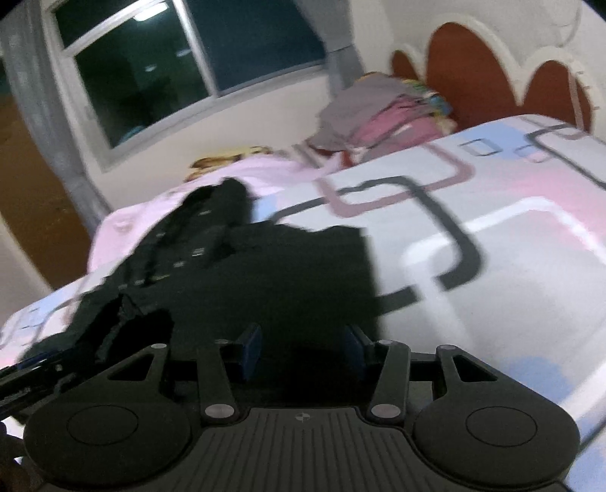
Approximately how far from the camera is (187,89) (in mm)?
1405

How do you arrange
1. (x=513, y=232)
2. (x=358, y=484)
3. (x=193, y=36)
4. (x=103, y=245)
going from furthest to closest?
(x=193, y=36)
(x=103, y=245)
(x=513, y=232)
(x=358, y=484)

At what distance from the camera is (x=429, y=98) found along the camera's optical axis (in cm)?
106.1

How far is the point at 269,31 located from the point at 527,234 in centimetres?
179.0

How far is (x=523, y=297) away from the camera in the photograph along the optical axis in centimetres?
20.5

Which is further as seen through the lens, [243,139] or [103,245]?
[243,139]

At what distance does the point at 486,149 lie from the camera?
1.375 ft

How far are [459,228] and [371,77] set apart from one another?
4.810ft

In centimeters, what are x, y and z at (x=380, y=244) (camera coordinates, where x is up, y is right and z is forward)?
(2.0, 8.9, 32.4)

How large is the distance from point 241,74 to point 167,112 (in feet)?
1.702

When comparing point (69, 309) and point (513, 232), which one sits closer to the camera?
point (513, 232)

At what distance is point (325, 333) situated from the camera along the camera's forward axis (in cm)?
22.1

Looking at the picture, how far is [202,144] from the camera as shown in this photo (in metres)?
1.584

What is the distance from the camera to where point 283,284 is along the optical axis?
27.6 cm

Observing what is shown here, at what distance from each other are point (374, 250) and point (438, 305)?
0.346 feet

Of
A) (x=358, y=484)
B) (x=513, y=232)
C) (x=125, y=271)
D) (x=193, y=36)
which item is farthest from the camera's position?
(x=193, y=36)

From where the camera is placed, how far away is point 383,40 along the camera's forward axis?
4.508ft

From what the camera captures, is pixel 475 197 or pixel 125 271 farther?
pixel 125 271

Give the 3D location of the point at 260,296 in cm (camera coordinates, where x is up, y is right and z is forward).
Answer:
(-3.4, -4.3, 27.1)

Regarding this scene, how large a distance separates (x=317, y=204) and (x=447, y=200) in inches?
7.66

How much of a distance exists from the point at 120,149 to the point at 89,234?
2.052 feet

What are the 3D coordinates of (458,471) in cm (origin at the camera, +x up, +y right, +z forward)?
(-4.0, 2.9, 3.7)

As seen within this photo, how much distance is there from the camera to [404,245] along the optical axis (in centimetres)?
30.9
